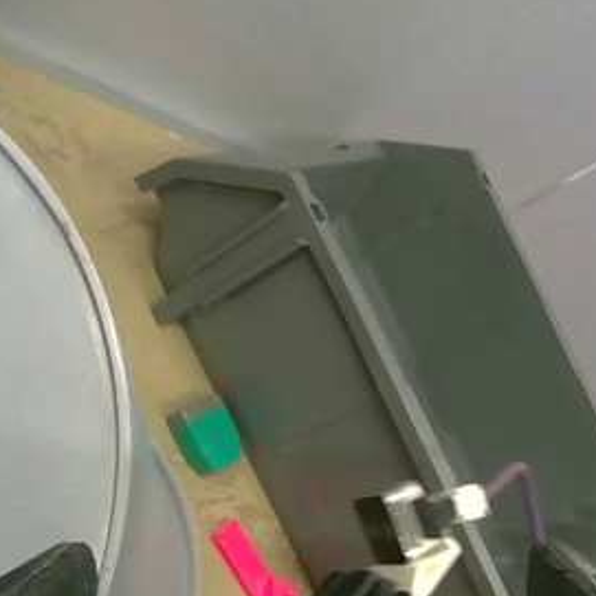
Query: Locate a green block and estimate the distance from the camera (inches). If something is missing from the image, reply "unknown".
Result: x=210, y=434, 24.4 inches
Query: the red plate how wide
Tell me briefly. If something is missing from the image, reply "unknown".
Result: unknown
